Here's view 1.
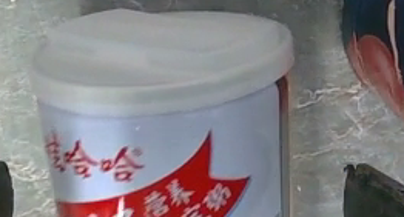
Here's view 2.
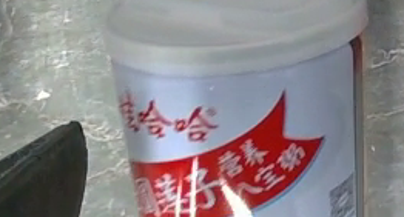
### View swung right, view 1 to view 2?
no

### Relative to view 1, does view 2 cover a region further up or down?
down

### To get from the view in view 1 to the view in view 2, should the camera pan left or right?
left

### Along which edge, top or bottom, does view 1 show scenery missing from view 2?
top

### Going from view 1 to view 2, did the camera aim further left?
yes

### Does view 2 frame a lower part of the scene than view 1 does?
yes

